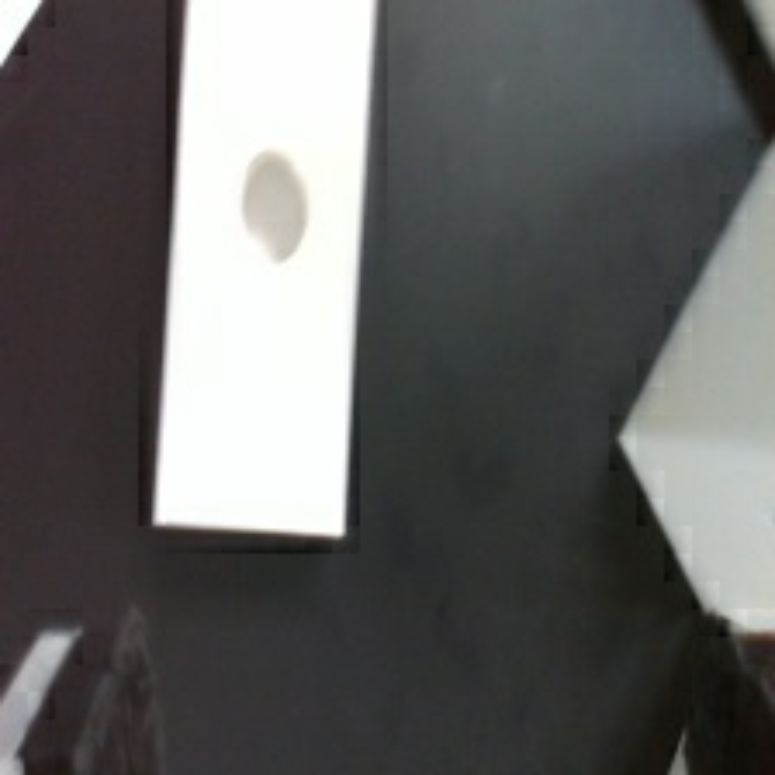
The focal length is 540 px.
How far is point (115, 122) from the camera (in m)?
0.20
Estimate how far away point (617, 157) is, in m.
0.23
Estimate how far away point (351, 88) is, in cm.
18.2
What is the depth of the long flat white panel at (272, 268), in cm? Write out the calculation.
Actual size ≈ 5.8 cm
Opposite edges: (171, 263), (357, 274)
Size in pixels = √((357 - 171)² + (274 - 263)²) = 186 px
Depth = focal length × actual size / size in pixels = 540 × 5.8 / 186 = 16.8 cm
